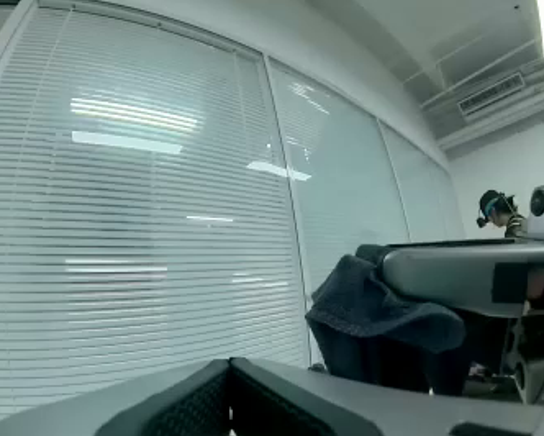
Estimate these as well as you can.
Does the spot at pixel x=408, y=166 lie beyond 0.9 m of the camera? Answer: yes
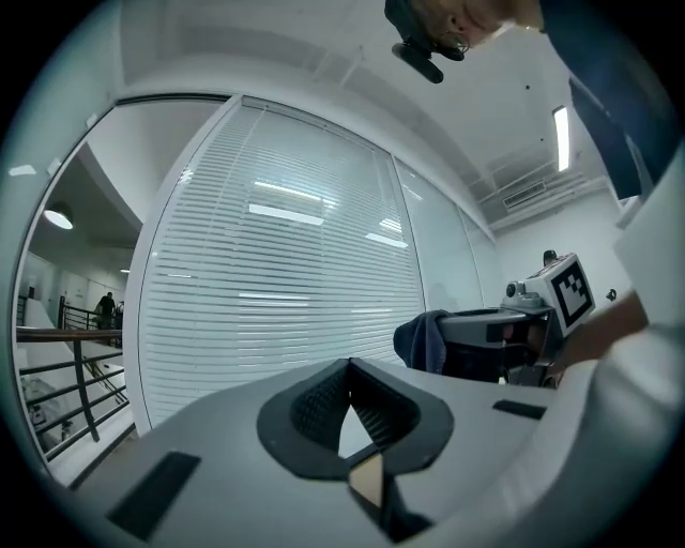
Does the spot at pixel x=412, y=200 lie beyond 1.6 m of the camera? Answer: no
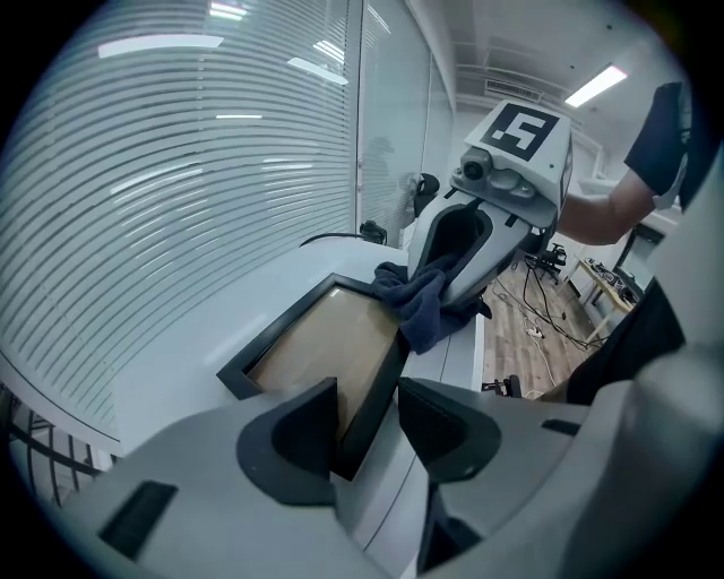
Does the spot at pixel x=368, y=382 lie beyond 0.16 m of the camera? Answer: no
